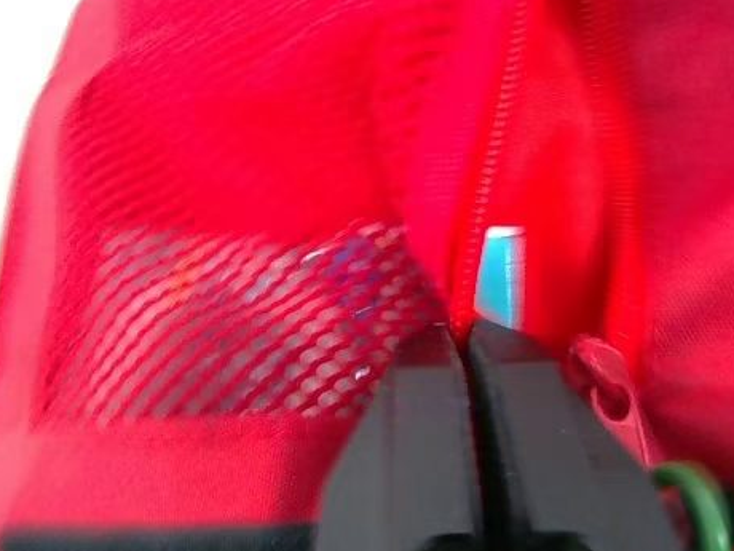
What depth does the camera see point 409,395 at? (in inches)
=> 2.8 inches
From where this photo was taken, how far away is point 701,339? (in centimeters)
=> 11.5 centimeters
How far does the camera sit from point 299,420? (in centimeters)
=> 10.1 centimeters
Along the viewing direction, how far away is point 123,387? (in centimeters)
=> 11.1 centimeters
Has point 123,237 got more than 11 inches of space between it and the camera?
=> no
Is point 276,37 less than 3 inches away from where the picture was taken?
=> no
